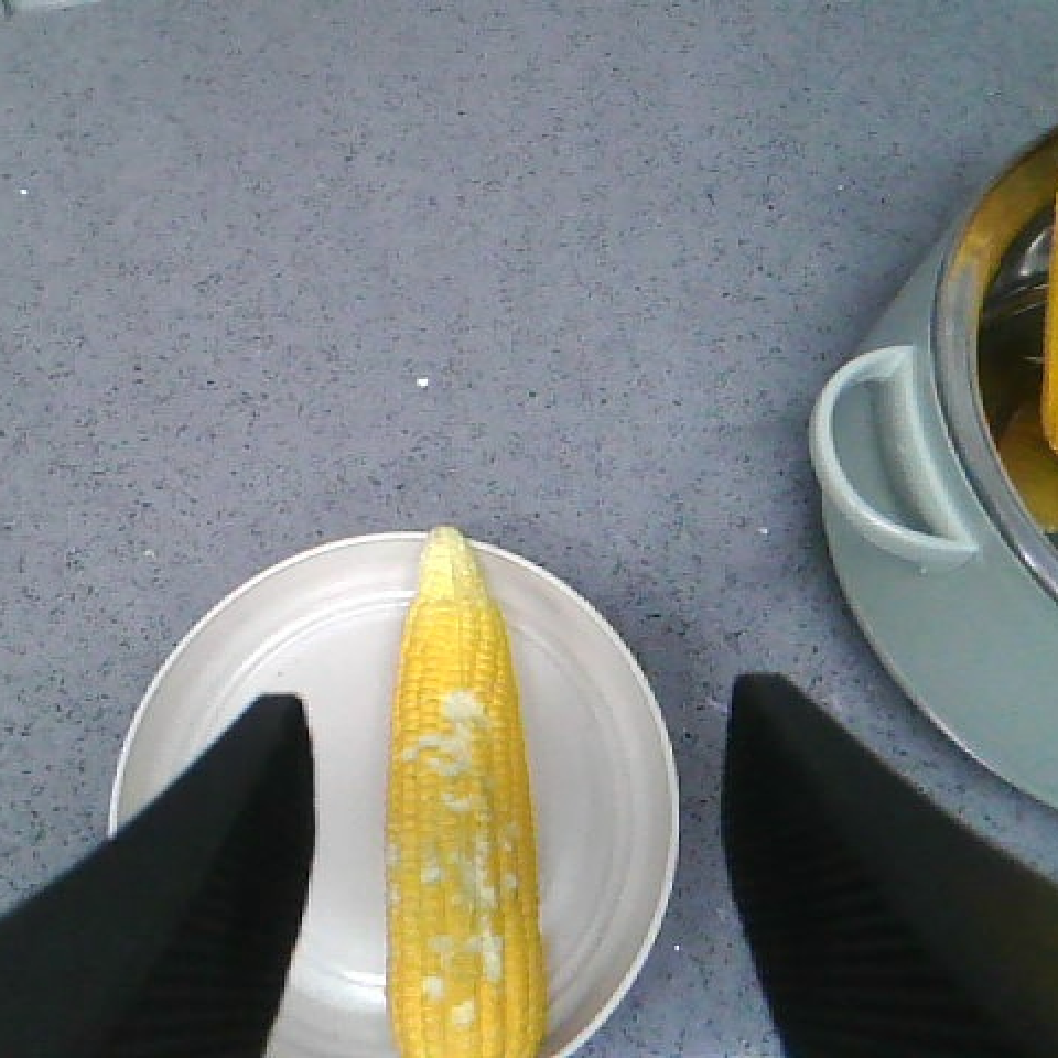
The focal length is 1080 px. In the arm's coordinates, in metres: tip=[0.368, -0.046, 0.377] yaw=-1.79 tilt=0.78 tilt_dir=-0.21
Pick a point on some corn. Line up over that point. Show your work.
Corn: at (466, 975)
Where the gripper would land: (501, 878)
Error right in the picture ≈ -0.011 m
Error up in the picture ≈ -0.028 m
Picture right, in the arm's axes = (cos(yaw), sin(yaw)) = (cos(-1.79), sin(-1.79)) = (-0.217, -0.976)
Picture up, in the arm's axes = (-sin(yaw), cos(yaw)) = (0.976, -0.217)
Move = error right · picture right + error up · picture up = -0.011 · (-0.217, -0.976) + (-0.028) · (0.976, -0.217) = (-0.025, 0.017) m
New position = tip + move = (0.368, -0.046) + (-0.025, 0.017) = (0.343, -0.029) m
Length of the move = √((-0.025)² + 0.017²) = 0.030 m
Lined up to begin with (within 0.02 m)? 0.030 ≥ 0.02, so no
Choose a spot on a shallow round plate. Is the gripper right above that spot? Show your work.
Shallow round plate: at (309, 629)
Where the gripper would land: (501, 878)
Error right in the picture ≈ -0.075 m
Error up in the picture ≈ 0.091 m
Picture right, in the arm's axes = (cos(yaw), sin(yaw)) = (cos(-1.79), sin(-1.79)) = (-0.217, -0.976)
Picture up, in the arm's axes = (-sin(yaw), cos(yaw)) = (0.976, -0.217)
Move = error right · picture right + error up · picture up = -0.075 · (-0.217, -0.976) + 0.091 · (0.976, -0.217) = (0.105, 0.053) m
New position = tip + move = (0.368, -0.046) + (0.105, 0.053) = (0.473, 0.007) m
Length of the move = √(0.105² + 0.053²) = 0.118 m
Lined up (within 0.02 m)? 0.118 ≥ 0.02, so no
